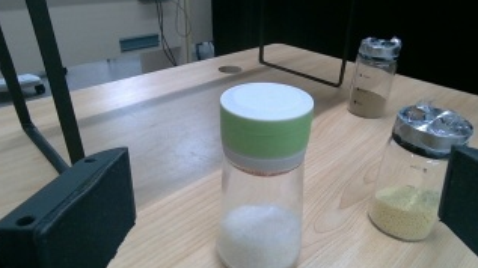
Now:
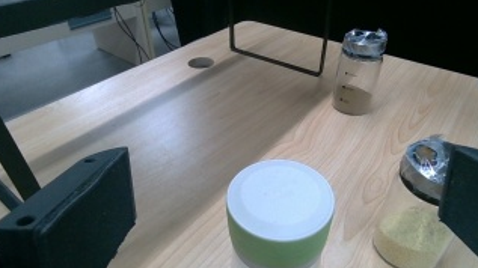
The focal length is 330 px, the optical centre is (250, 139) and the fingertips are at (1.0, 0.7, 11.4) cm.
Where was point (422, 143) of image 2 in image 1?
[415, 106]
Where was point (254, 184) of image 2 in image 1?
[245, 91]
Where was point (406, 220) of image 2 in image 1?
[401, 191]
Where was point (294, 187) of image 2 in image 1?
[281, 95]
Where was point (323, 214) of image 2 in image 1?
[303, 107]
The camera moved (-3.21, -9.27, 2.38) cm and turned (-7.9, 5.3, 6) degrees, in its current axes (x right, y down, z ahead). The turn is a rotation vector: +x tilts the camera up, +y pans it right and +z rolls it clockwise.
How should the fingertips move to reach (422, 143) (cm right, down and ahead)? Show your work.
Same point in image 1: (415, 106)
Lens distortion: small
Corrected for the turn = (415, 106) rotated by (7.9, -5.3, -6) degrees = (376, 46)
Disparity in y = 46 - 143 = -97 px
Pixels from centre = 46 - 139 = -93 px
Depth = (focal length * move down - pixels from centre * move ahead) / disparity = (330 * (-9.27) - (-93) * 2.38) / (-97) = (-3059.1 - (-221.34)) / (-97) = -2837.76 / (-97) = 29.3 cm
Right of the camera ~ 15.5 cm
Down from the camera ~ 0.4 cm
Offset = (right, down, depth) - fingertips = (15.5, 0.4, 29.3) - (1.0, 0.7, 11.4) = (14.5, -0.3, 17.9) cm
Would the fingertips close on that exact spot? no
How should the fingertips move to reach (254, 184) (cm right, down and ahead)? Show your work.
Same point in image 1: (245, 91)
Lens distortion: small
Corrected for the turn = (245, 91) rotated by (7.9, -5.3, -6) degrees = (206, 45)
Disparity in y = 45 - 184 = -139 px
Pixels from centre = 45 - 139 = -94 px
Depth = (focal length * move down - pixels from centre * move ahead) / disparity = (330 * (-9.27) - (-94) * 2.38) / (-139) = (-3059.1 - (-223.72)) / (-139) = -2835.38 / (-139) = 20.4 cm
Right of the camera = (x - centre x) * depth / focal length = (254 - 250) * 20.4 / 330 = 0.2 cm
Down from the camera = (y - centre y) * depth / focal length = (184 - 139) * 20.4 / 330 = 2.8 cm
Offset = (right, down, depth) - fingertips = (0.2, 2.8, 20.4) - (1.0, 0.7, 11.4) = (-0.8, 2.1, 9.0) cm
Would the fingertips close on that exact spot? no
